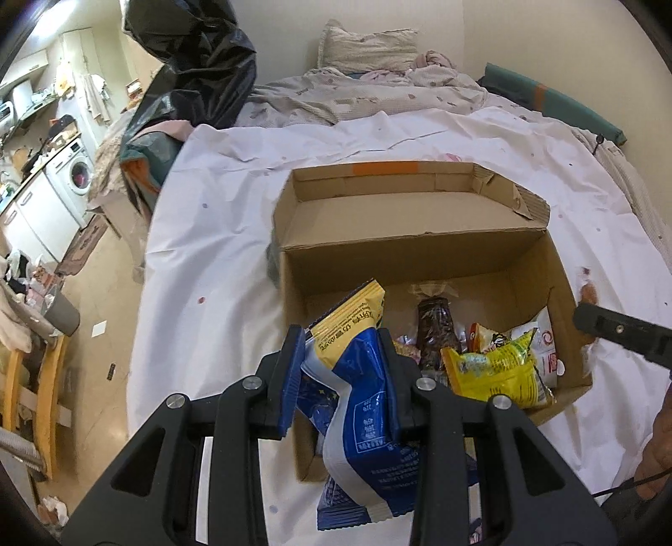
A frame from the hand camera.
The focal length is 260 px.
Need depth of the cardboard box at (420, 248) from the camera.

22.7 centimeters

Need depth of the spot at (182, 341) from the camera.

29.1 centimeters

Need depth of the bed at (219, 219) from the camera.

39.9 centimeters

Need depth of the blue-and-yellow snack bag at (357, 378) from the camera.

9.3 centimeters

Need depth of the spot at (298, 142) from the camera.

61.8 centimeters

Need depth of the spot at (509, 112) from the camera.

67.3 centimeters

